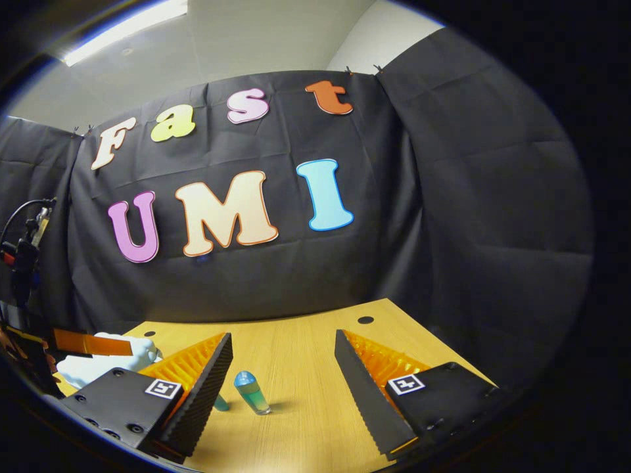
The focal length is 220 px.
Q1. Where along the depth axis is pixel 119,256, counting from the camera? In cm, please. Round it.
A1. 63 centimetres.

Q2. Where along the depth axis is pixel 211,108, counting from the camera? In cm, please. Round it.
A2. 73 centimetres.

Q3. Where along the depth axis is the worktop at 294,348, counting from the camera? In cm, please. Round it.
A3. 56 centimetres.

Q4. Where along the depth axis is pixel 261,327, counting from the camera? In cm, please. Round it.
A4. 71 centimetres.

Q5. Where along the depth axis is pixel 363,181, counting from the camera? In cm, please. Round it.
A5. 81 centimetres.

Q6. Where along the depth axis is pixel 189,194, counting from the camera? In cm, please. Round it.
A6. 70 centimetres.

